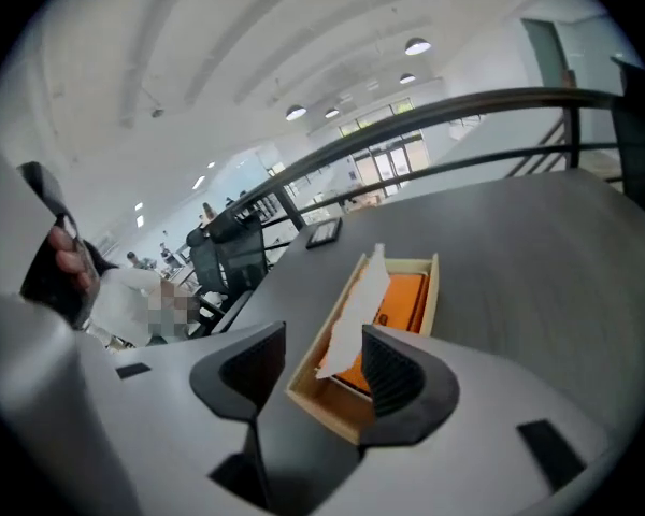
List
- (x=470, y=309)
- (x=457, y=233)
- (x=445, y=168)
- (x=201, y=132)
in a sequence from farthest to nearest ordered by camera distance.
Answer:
(x=201, y=132), (x=445, y=168), (x=457, y=233), (x=470, y=309)

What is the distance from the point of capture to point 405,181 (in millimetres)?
566

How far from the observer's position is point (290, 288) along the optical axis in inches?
17.26

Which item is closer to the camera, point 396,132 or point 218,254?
point 396,132

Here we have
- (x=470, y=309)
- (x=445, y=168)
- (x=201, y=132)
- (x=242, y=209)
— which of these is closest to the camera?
(x=470, y=309)

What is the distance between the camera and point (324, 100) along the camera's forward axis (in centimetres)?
374.8

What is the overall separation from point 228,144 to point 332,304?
13.927 ft

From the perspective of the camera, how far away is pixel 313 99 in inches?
146.47

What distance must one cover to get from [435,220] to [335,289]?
0.30 meters

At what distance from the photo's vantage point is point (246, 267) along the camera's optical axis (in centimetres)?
100.4

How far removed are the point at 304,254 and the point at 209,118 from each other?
404.3 centimetres

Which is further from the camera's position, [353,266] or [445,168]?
[445,168]

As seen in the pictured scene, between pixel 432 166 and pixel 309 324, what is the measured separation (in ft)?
2.29

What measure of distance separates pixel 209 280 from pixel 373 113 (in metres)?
6.27

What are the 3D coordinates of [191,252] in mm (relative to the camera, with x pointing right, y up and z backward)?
(-1315, 43, -1379)

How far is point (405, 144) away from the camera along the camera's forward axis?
4444mm

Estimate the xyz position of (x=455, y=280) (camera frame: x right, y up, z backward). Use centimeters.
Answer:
(22.0, -3.9, -22.5)

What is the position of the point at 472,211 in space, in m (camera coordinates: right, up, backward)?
(0.365, 0.108, -0.299)

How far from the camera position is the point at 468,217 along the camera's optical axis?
29.5cm

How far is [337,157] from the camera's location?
1.879 feet

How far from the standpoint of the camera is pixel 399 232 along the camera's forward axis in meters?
0.39

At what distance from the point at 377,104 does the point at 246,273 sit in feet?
20.19

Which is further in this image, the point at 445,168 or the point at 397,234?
the point at 445,168
